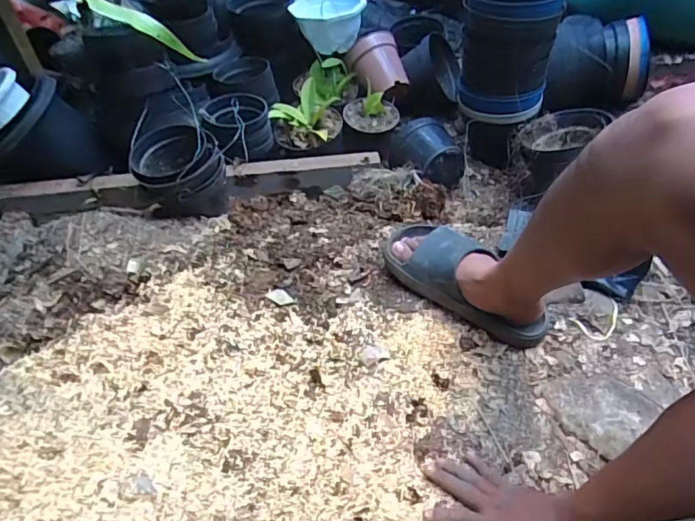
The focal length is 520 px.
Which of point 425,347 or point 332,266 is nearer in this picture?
point 425,347

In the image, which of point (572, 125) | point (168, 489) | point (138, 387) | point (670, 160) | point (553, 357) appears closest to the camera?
point (670, 160)

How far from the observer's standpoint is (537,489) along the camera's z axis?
2.034 ft

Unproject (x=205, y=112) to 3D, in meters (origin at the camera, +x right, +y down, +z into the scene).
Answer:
(-0.278, -0.295, 1.102)

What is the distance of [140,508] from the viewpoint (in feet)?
1.568

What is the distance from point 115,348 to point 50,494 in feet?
0.706

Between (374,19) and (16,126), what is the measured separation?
3.042ft

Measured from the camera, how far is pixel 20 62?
1.109 metres

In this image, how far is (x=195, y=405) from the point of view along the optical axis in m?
0.574

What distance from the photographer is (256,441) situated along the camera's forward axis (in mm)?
569

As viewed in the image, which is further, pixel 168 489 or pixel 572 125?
pixel 572 125

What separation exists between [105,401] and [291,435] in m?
0.194

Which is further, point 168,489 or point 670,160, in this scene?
point 168,489

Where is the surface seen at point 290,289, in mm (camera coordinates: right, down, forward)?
(-85, 48, 824)

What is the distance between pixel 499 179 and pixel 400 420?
2.303 feet

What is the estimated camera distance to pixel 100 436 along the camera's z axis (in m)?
0.507

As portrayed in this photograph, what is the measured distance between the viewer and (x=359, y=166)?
1.103 meters

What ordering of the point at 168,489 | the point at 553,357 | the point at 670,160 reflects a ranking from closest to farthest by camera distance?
the point at 670,160 < the point at 168,489 < the point at 553,357

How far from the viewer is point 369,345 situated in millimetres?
771

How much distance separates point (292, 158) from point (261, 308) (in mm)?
443

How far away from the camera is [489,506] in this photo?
57.6 centimetres

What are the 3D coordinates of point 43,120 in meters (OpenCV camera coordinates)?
(-0.571, -0.263, 1.075)

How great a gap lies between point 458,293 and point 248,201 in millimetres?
509
